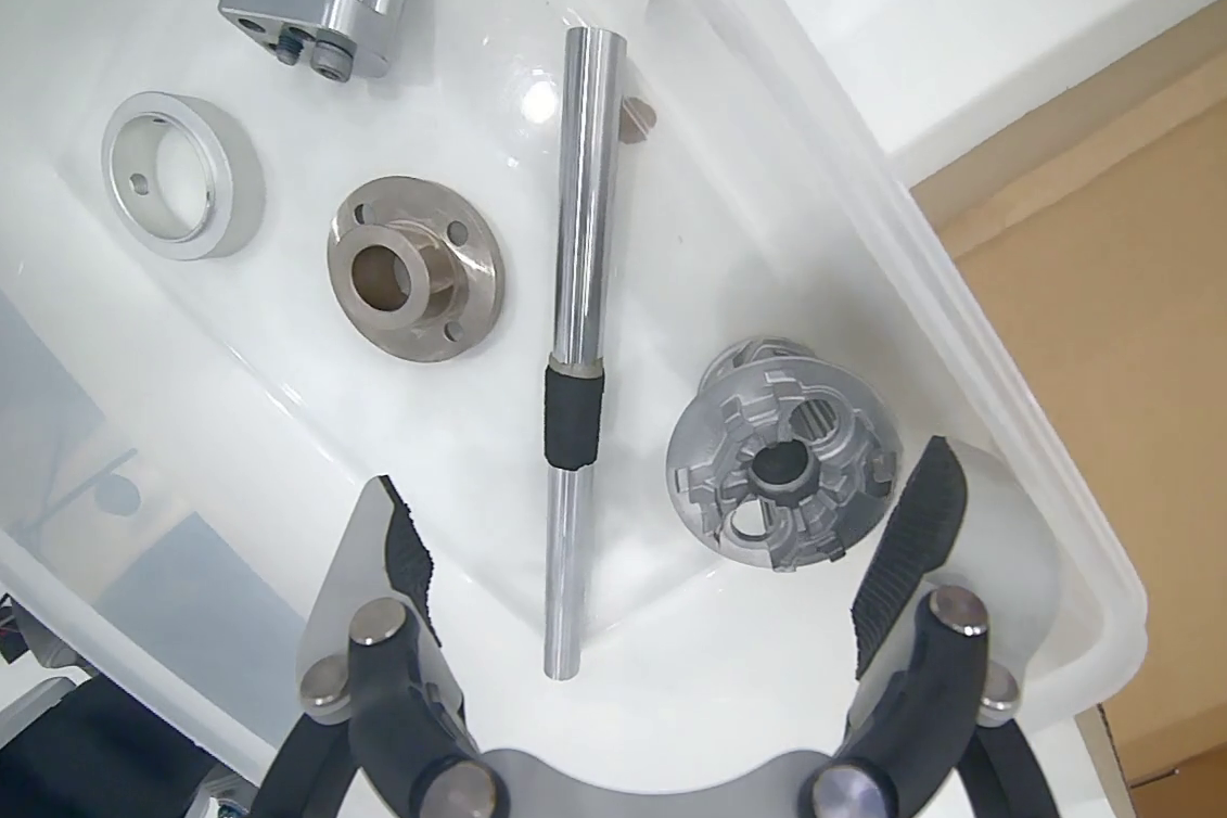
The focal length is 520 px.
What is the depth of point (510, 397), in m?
0.20
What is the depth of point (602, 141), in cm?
15.6
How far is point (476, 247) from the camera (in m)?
0.17
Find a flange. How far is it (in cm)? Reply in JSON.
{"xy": [416, 267], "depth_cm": 15.4}
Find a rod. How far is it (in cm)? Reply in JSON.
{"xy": [593, 55], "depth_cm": 14.6}
